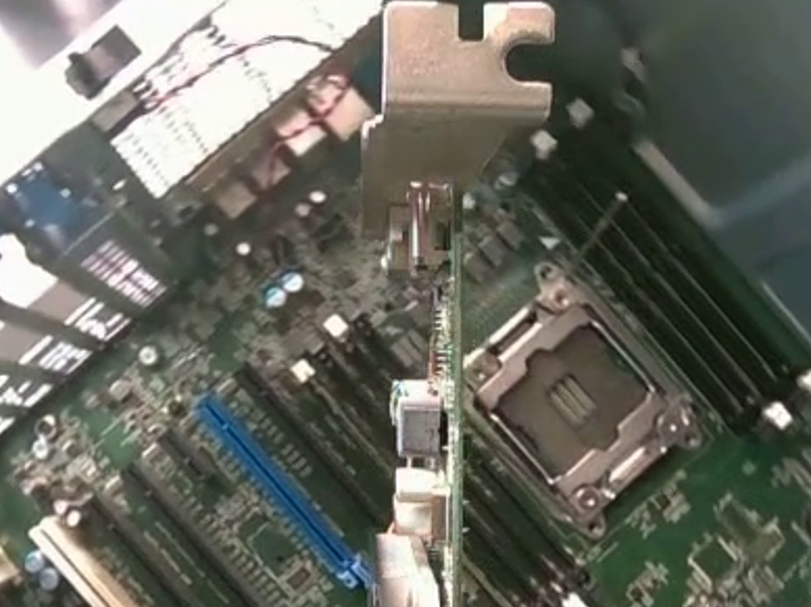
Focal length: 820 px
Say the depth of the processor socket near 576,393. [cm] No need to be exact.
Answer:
That's 34 centimeters.
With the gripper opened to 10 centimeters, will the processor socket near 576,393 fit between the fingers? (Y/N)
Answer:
Y
